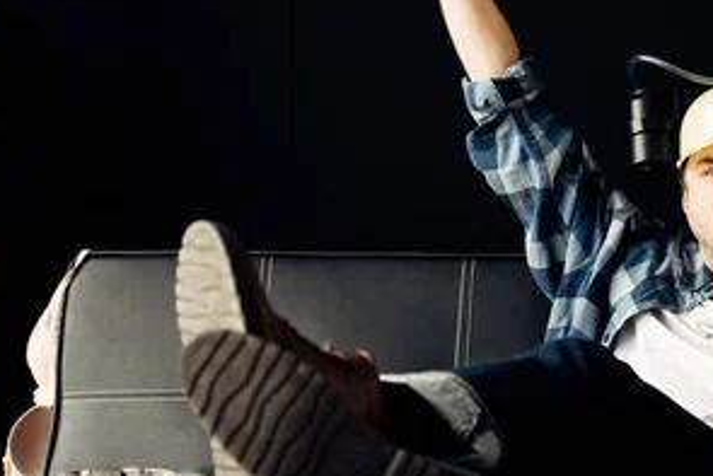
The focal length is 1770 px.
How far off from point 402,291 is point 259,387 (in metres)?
1.19

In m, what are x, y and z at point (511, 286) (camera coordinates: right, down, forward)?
(0.25, 0.08, 2.83)

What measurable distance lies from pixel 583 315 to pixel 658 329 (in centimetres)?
15

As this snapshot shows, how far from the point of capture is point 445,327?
278cm

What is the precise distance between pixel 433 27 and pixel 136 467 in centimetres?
106

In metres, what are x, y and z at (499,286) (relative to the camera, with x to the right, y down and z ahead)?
(0.23, 0.08, 2.82)

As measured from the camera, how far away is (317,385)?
1.61 m

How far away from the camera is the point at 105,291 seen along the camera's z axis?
9.16 ft

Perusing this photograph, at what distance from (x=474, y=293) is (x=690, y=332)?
1.16 ft

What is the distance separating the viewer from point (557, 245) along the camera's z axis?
9.53 feet

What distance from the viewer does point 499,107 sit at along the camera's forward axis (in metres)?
2.87

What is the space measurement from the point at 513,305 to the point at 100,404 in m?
0.66

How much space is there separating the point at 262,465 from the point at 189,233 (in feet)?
0.77

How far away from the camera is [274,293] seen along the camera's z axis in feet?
9.20

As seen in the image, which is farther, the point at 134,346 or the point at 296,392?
the point at 134,346

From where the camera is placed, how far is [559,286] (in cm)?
284

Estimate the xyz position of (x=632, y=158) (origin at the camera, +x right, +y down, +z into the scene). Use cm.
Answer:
(50, -14, 318)

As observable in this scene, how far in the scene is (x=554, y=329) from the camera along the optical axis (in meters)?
2.78

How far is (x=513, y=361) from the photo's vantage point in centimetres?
215

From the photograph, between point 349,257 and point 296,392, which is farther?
point 349,257
